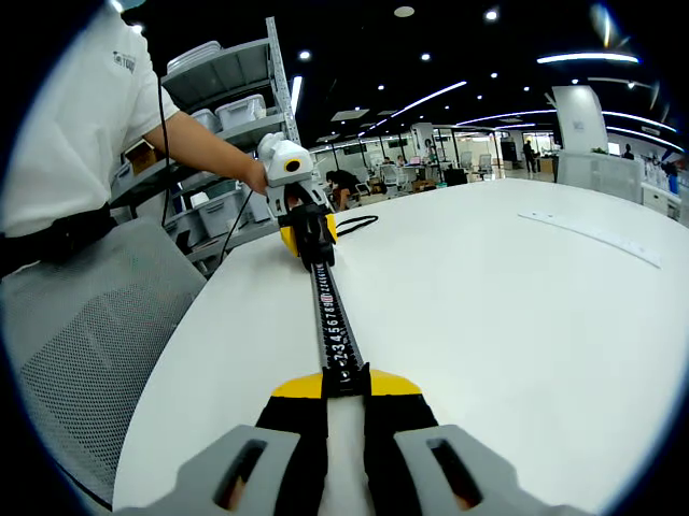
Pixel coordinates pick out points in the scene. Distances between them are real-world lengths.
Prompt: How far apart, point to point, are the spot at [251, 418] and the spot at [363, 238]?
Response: The spot at [363, 238] lies at a distance from the spot at [251, 418] of about 32.3 cm.

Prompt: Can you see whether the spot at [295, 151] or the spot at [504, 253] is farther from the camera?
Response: Measured from the camera, the farther of the spot at [295, 151] and the spot at [504, 253] is the spot at [295, 151].

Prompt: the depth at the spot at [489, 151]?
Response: The z-distance from the camera to the spot at [489, 151] is 486.2 cm.

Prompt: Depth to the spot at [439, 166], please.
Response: The range from the camera to the spot at [439, 166] is 452.7 cm.

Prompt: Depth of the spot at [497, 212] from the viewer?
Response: The spot at [497, 212] has a depth from the camera of 36.8 cm.

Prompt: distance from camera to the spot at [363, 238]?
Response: Seen from the camera, the spot at [363, 238] lies at a depth of 38.5 cm.

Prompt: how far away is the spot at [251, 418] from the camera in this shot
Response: Judging by eye, the spot at [251, 418] is 10.7 cm from the camera.

